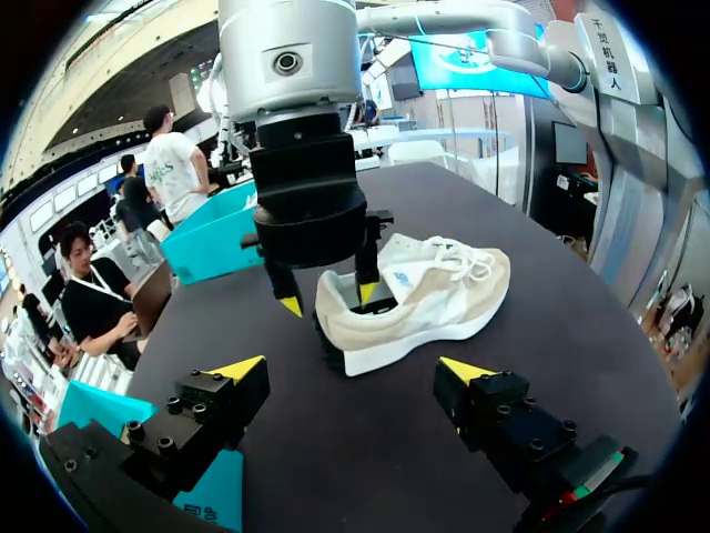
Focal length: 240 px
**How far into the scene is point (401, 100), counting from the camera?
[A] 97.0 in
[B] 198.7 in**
[B]

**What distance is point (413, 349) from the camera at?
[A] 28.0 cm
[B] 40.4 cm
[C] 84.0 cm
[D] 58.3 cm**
[A]

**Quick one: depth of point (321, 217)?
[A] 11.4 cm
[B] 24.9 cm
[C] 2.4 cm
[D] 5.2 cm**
[A]

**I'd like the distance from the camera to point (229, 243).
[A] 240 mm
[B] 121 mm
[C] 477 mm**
[C]

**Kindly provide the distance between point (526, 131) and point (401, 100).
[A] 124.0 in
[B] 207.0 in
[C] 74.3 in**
[B]

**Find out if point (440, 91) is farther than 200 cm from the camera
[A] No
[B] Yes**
[B]

